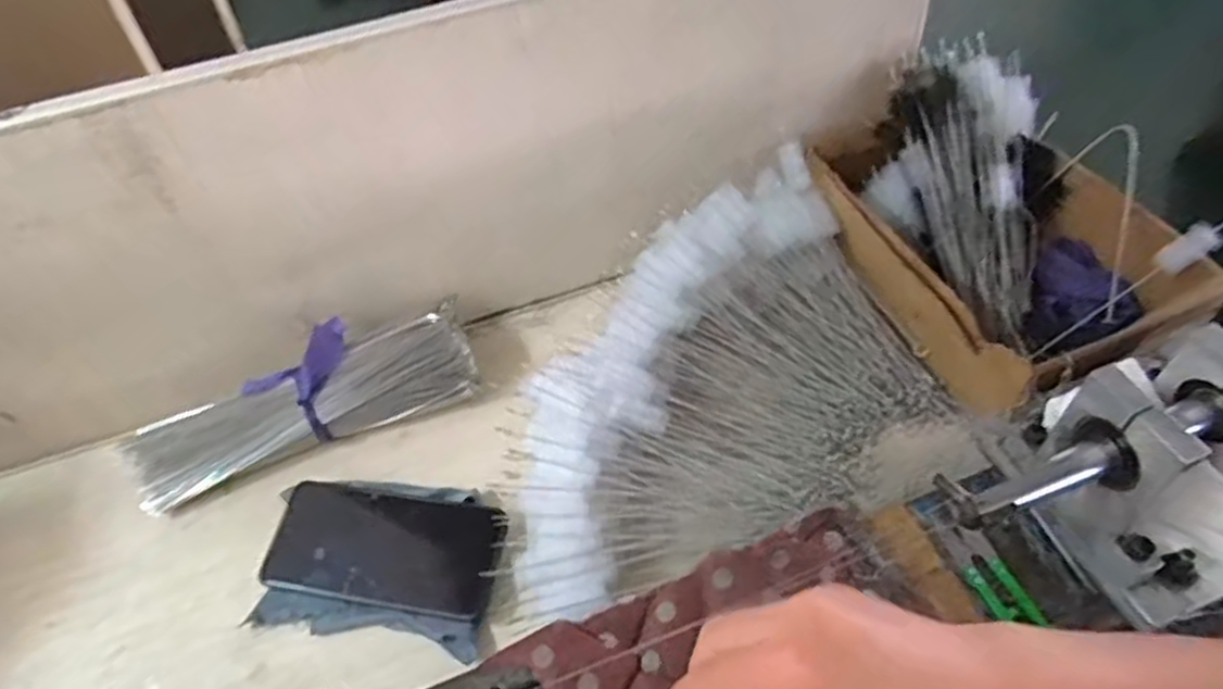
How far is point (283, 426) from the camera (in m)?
0.560
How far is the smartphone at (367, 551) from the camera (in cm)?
52.5
